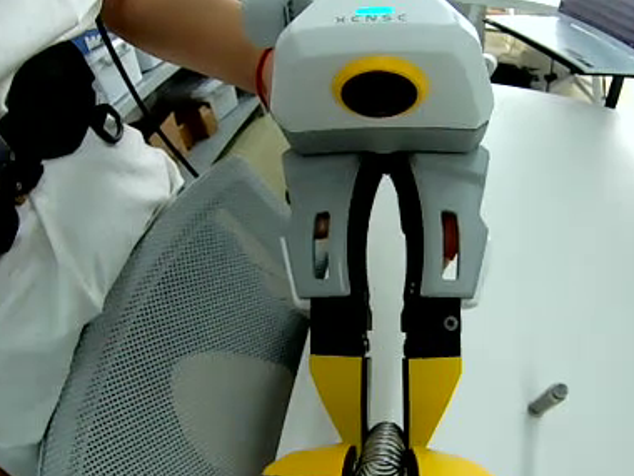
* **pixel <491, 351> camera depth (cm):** 27.6
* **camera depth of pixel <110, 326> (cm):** 22.8
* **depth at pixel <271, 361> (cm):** 32.6
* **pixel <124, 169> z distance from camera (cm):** 23.2
